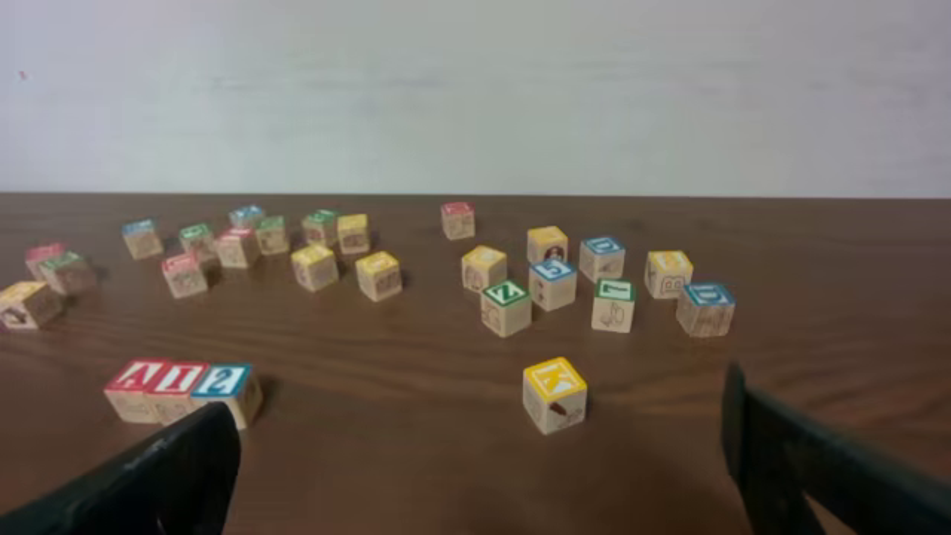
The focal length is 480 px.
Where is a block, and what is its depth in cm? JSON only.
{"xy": [553, 384], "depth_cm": 29.5}
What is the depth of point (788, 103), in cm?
52.4
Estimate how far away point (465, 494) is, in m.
0.27
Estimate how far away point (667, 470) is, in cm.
27.4
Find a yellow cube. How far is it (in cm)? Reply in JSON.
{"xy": [546, 238], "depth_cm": 45.6}
